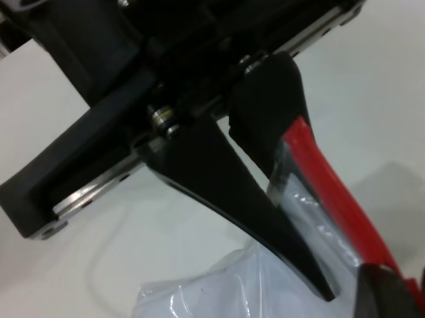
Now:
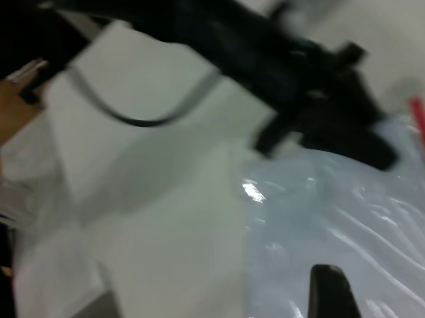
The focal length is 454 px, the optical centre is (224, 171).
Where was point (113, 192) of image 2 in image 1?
out of view
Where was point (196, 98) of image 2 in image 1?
hidden
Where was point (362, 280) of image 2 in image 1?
out of view
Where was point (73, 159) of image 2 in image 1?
out of view
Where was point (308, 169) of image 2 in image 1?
hidden
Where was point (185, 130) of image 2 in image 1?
hidden
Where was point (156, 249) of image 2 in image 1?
out of view
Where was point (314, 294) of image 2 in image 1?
on the gripper
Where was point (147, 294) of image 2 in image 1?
out of view
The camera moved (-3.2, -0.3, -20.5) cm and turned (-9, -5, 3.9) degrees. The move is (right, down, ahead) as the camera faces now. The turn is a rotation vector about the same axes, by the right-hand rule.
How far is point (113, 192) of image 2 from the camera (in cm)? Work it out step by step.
Match in image 1: out of view, so can't triangulate
Estimated depth ≈ 62.5 cm
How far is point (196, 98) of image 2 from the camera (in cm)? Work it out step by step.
Match in image 1: hidden, so can't triangulate
Estimated depth ≈ 62.1 cm
